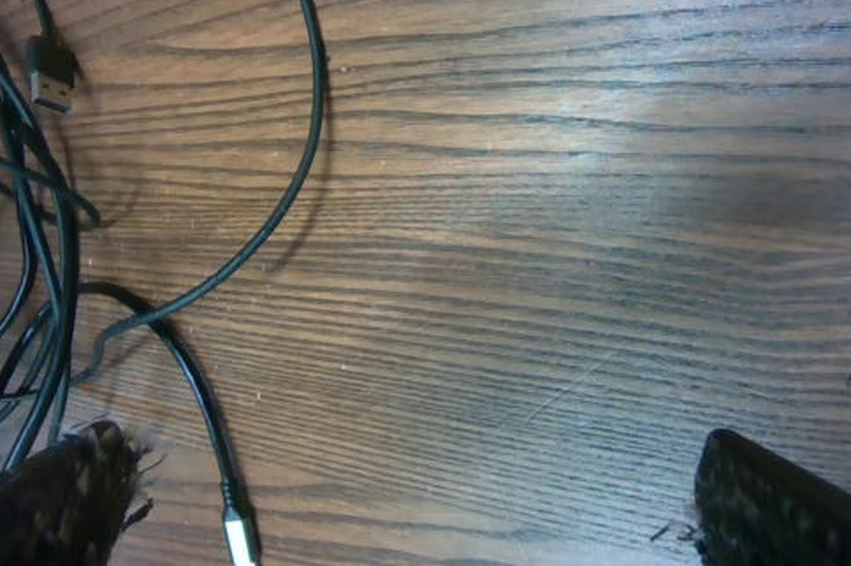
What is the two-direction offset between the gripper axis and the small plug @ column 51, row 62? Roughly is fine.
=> left: 14 cm, up: 5 cm
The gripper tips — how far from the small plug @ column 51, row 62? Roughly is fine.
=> approx. 21 cm
